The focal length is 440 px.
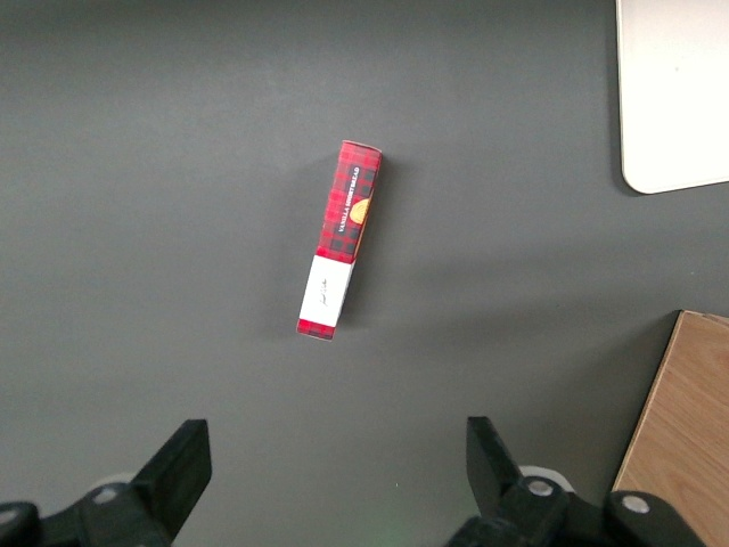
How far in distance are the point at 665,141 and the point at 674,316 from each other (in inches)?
8.79

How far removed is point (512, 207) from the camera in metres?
0.55

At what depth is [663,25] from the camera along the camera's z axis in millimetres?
489

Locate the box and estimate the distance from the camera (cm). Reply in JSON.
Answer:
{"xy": [338, 238], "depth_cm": 46.8}

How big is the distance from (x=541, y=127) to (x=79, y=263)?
0.61m

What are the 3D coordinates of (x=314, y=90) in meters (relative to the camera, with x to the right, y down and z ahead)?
(-0.062, -0.223, 0.521)

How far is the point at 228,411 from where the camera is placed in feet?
2.06

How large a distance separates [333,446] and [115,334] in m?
0.34

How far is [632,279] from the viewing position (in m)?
0.56

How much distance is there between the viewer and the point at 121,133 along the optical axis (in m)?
0.54

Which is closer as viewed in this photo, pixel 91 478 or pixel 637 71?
pixel 637 71

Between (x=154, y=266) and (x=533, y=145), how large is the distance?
503 millimetres

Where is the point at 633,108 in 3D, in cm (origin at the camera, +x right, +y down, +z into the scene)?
(31.0, -19.9, 51.1)

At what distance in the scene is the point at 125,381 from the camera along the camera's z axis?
24.52 inches

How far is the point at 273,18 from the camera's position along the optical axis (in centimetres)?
50.3

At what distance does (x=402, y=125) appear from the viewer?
0.53 metres

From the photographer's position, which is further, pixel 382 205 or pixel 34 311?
pixel 34 311

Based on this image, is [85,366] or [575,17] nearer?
[575,17]
